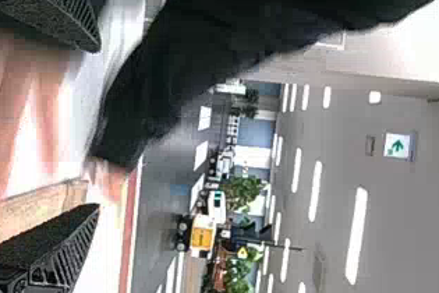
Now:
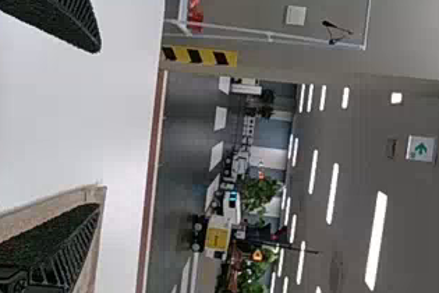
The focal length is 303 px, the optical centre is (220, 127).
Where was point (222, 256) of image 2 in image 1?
[207, 255]
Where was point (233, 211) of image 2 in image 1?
[218, 210]
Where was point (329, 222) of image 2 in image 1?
[312, 219]
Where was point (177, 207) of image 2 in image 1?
[161, 207]
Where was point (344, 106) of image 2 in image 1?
[326, 106]
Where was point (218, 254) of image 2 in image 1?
[203, 253]
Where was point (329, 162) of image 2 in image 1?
[312, 160]
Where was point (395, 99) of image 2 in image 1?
[373, 99]
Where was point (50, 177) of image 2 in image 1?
[35, 171]
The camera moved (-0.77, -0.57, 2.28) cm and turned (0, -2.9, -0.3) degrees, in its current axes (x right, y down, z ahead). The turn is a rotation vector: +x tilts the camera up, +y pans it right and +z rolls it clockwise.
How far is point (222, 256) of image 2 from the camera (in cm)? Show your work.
Same point in image 1: (207, 255)
Lens distortion: small
Without the rotation = (207, 255) rotated by (0, 2.9, 0.3) degrees = (222, 255)
Disparity in y = 255 − 256 = -1 px, too small to triangulate
Estimated depth ≈ 545.9 cm
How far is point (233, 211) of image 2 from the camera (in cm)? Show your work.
Same point in image 1: (218, 210)
Lens distortion: small
Without the rotation = (218, 210) rotated by (0, 2.9, 0.3) degrees = (233, 210)
Disparity in y = 210 − 211 = -1 px, too small to triangulate
Estimated depth ≈ 730.0 cm
